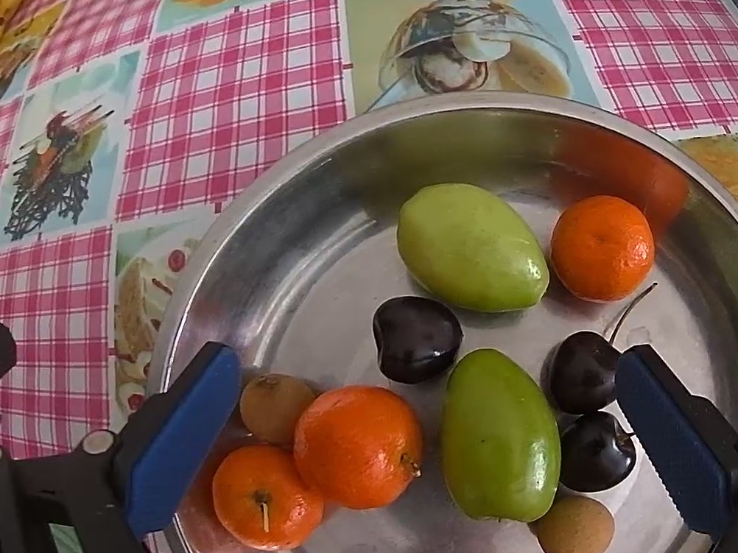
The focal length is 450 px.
Prompt: Which is longer in reality, the dark cherry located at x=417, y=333 or the green mango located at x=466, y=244?
Response: The green mango.

Prompt: Find the steel bowl located at x=290, y=274 in the image. Is the dark cherry to the right or left of it?
Response: Right.

Prompt: So in this shot, is the green mango right or left of the steel bowl located at x=290, y=274?
Response: Right.

Prompt: To land on the dark cherry, should the green mango move up or down on screen?
Response: Down.

